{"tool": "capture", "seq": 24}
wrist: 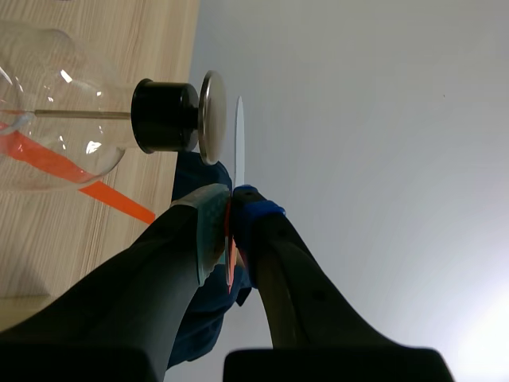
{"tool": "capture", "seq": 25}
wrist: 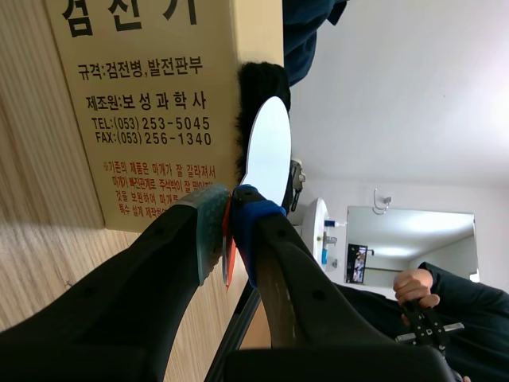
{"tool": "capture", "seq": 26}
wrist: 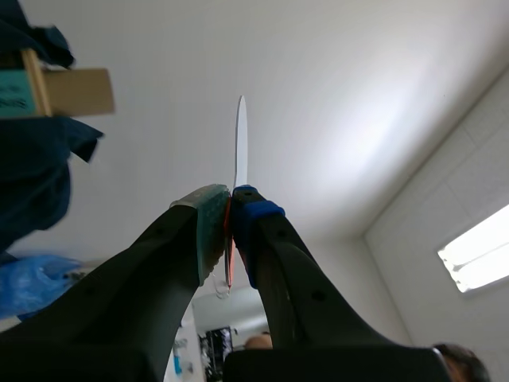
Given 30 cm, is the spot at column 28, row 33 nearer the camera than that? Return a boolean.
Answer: False
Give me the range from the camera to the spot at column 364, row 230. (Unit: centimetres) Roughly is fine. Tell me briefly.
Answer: Around 245 cm.
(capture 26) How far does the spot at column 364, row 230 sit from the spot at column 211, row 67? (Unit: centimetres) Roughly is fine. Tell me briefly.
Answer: I get 192 cm.
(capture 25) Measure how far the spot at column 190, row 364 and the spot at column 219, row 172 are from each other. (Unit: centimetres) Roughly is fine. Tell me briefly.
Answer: I get 26 cm.
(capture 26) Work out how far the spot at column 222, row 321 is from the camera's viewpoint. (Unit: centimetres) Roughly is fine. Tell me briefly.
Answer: Around 264 cm.
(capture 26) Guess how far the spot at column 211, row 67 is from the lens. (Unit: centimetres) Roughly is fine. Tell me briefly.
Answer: Roughly 95 cm.
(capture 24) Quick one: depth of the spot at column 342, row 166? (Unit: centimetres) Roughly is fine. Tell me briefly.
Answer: I'd say 92 cm.
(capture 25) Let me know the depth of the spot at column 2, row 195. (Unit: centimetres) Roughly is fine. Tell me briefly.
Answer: About 14 cm from the camera.
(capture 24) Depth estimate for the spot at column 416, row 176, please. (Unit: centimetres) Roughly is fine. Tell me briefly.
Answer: About 92 cm.
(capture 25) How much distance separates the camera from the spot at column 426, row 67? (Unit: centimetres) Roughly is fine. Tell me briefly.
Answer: Maybe 121 cm.
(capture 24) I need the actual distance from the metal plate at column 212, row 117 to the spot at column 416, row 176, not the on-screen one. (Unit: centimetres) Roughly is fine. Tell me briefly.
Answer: 91 cm or so.
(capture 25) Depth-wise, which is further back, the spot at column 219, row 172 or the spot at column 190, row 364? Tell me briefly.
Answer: The spot at column 190, row 364 is deeper.
